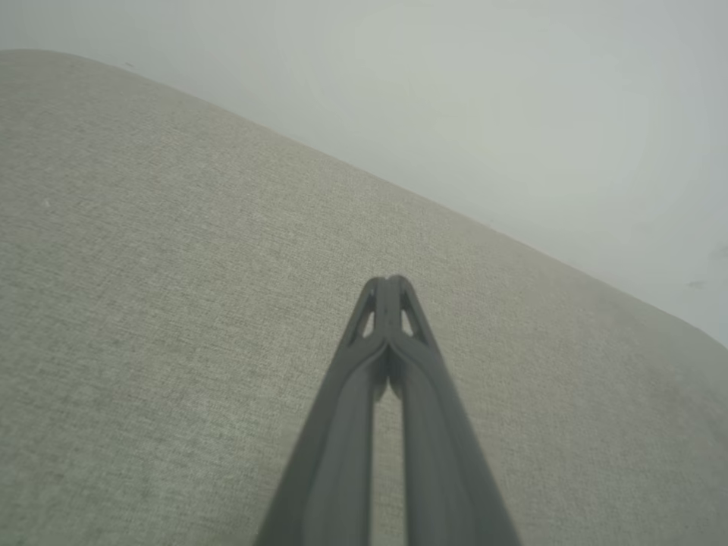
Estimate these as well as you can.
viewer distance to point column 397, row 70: 54 cm
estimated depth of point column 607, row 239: 67 cm
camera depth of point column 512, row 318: 33 cm
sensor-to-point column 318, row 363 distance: 22 cm
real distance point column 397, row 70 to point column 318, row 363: 48 cm
